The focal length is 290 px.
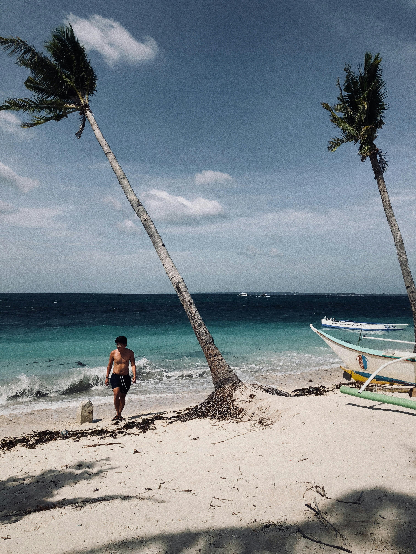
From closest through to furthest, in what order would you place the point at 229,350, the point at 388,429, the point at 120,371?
the point at 388,429 → the point at 120,371 → the point at 229,350

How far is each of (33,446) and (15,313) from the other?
40.7 m

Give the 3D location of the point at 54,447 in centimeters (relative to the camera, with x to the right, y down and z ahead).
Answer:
(-255, 283, 481)

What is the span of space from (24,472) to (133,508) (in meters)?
2.05

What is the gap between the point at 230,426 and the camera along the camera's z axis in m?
4.96

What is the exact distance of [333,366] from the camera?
13.3 meters

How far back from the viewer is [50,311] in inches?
1634

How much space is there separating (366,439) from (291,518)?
1.73m

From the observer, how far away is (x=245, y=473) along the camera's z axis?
11.2ft

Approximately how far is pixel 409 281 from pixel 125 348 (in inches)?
370

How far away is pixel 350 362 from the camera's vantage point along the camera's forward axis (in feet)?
24.5

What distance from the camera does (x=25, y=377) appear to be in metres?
10.4

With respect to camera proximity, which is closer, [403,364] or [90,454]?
[90,454]

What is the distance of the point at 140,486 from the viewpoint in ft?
11.2

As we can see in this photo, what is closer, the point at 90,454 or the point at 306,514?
the point at 306,514

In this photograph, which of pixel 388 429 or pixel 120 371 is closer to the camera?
pixel 388 429

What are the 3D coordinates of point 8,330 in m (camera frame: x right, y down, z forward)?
(-16.08, 4.29, 23.39)

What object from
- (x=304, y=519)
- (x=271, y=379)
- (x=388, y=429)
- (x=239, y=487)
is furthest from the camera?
(x=271, y=379)

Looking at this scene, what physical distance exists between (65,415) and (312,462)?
6.56 metres

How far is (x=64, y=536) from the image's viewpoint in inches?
99.0

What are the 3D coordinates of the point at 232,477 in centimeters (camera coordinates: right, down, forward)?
(29, 233, 338)

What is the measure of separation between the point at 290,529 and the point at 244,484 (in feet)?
2.78

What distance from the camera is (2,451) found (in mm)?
4828
